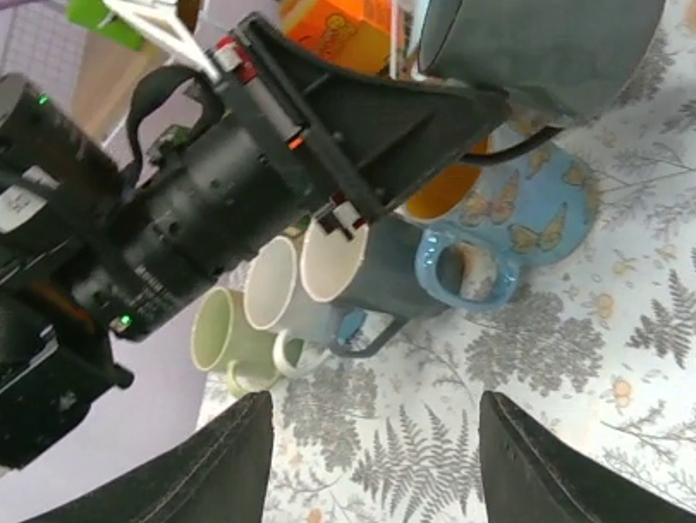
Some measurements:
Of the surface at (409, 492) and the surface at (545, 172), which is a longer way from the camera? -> It's the surface at (409, 492).
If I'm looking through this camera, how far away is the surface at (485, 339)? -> Roughly 51.0 centimeters.
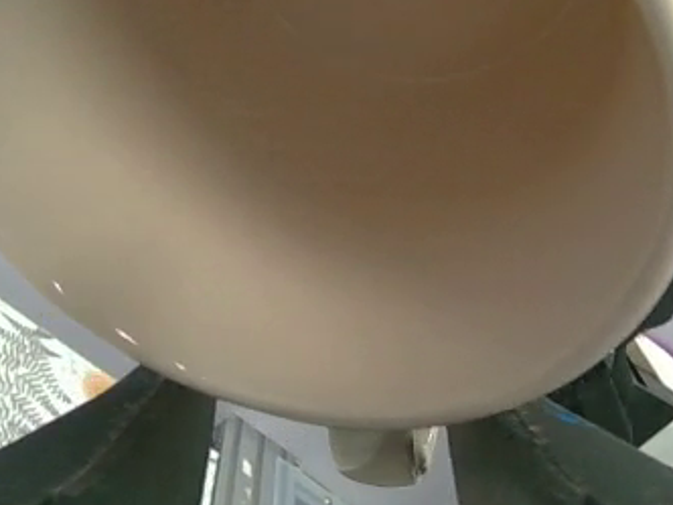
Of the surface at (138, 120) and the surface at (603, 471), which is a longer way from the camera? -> It's the surface at (138, 120).
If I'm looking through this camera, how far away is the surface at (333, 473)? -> Roughly 80.6 centimeters.
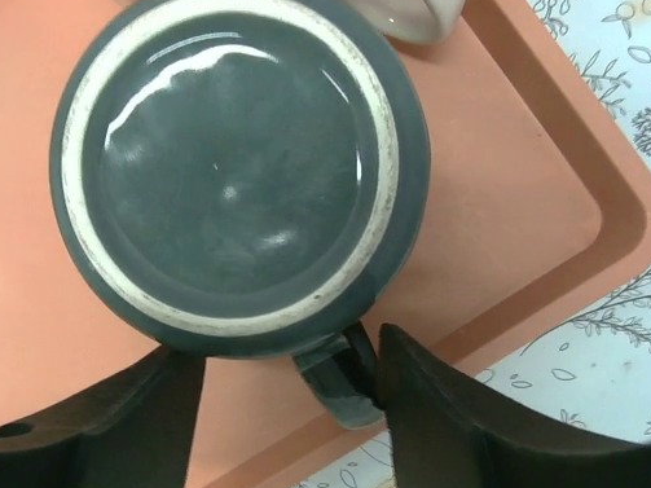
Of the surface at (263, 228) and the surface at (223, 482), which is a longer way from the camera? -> It's the surface at (223, 482).
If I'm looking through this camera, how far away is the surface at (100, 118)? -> Roughly 10.2 centimeters.
